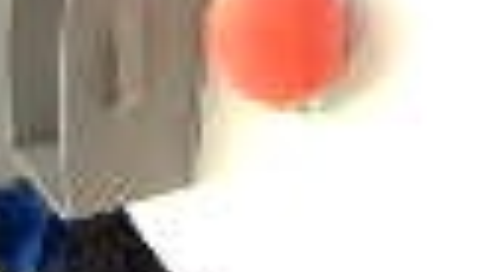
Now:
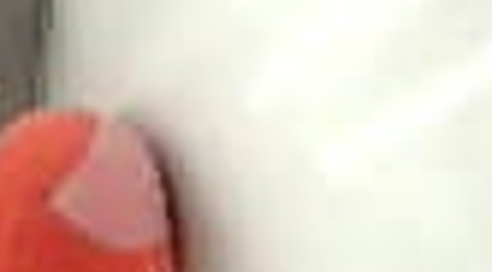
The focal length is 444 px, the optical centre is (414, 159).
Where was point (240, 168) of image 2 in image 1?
out of view
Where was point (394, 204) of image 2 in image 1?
out of view
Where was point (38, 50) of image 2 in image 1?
out of view
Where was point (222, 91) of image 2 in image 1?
out of view
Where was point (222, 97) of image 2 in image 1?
out of view
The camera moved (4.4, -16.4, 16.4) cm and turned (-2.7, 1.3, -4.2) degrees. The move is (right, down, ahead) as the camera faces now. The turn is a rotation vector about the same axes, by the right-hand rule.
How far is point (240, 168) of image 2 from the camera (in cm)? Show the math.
Match in image 1: out of view, so can't triangulate
Depth: about 15.9 cm
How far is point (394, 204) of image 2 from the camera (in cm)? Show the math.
Match in image 1: out of view, so can't triangulate
Depth: about 12.9 cm
